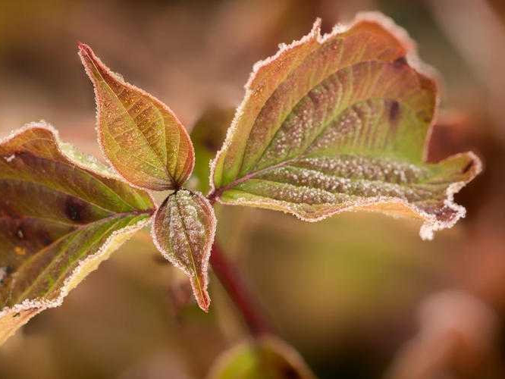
* **the plant stem at pixel (238,292) camera distance:** 0.191m
* **the leaf at pixel (342,132) z-depth:** 0.168m
* **the surface at (454,145) compared to the surface at (294,128), nearer:** the surface at (294,128)
* **the surface at (333,52) depth:** 0.160m
* **the surface at (17,183) depth (from camera):** 0.163m
